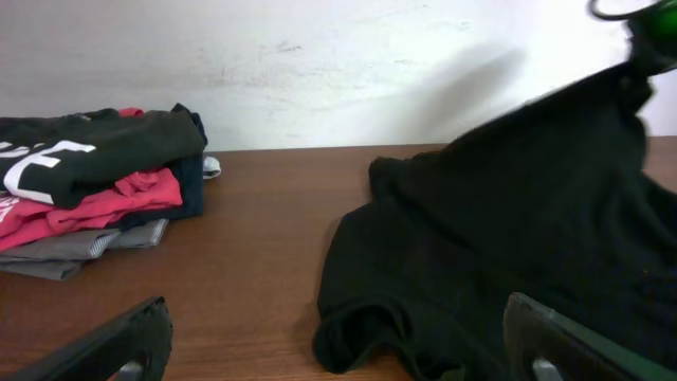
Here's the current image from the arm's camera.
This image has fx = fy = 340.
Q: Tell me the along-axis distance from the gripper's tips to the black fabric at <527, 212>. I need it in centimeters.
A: Approx. 27.7 centimeters.
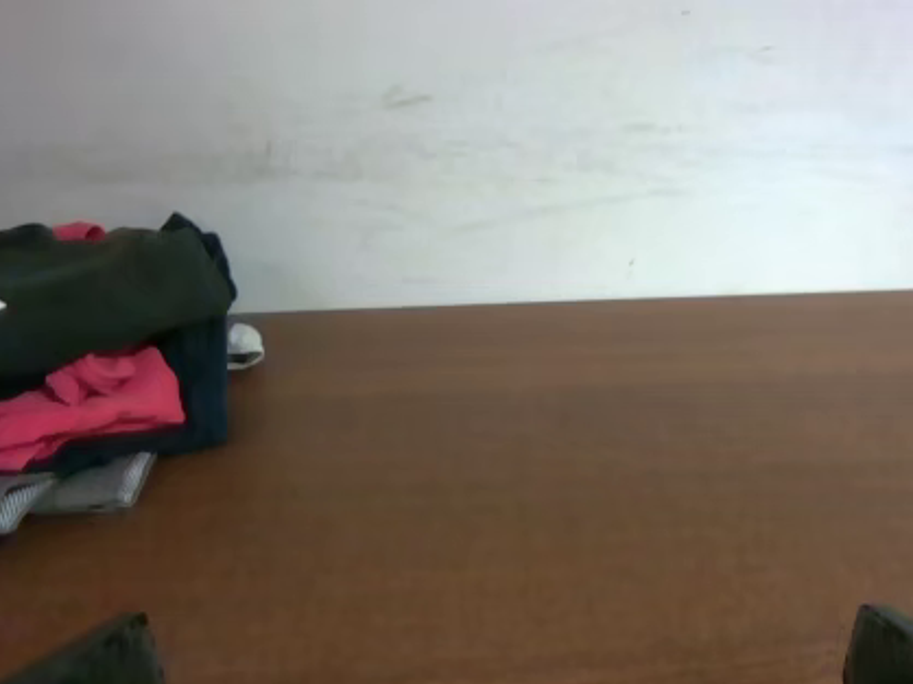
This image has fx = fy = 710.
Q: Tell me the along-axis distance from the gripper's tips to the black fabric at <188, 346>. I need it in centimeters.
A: Approx. 34.2 centimeters.
